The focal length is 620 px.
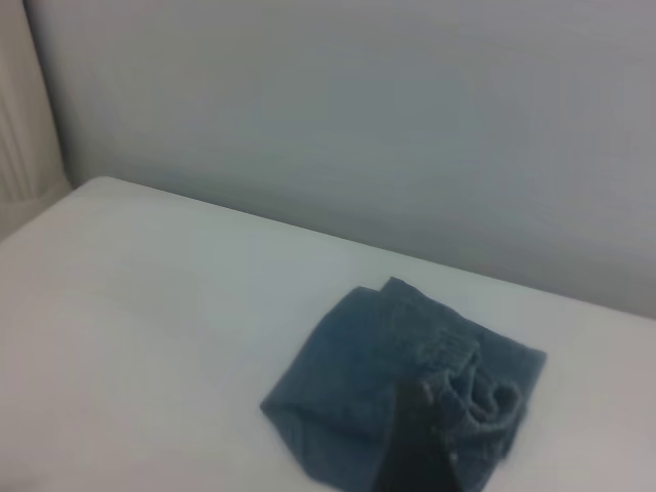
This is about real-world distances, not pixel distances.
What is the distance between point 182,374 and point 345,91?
0.450 metres

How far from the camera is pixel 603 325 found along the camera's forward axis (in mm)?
832

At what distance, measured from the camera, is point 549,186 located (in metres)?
0.872

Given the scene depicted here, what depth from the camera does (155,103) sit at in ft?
3.444

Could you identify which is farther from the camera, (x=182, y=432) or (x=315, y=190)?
(x=315, y=190)

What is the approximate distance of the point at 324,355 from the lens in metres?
0.756

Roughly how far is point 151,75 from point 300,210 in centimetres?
32.8

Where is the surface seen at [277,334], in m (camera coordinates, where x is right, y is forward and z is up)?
(-0.061, 0.840, -0.113)

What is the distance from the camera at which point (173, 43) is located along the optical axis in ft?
3.127

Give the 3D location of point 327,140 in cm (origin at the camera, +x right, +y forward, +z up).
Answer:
(0.8, 96.5, 17.1)

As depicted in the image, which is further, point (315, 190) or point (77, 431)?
point (315, 190)

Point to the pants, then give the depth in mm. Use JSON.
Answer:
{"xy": [359, 390], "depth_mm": 716}

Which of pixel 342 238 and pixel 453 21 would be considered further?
pixel 342 238

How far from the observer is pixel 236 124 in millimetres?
1013

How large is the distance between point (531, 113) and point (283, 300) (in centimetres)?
41.7

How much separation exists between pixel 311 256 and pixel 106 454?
403mm

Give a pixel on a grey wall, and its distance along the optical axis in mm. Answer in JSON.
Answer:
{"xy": [359, 123], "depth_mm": 921}

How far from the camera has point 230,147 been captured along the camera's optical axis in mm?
1051

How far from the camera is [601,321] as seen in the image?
837 millimetres
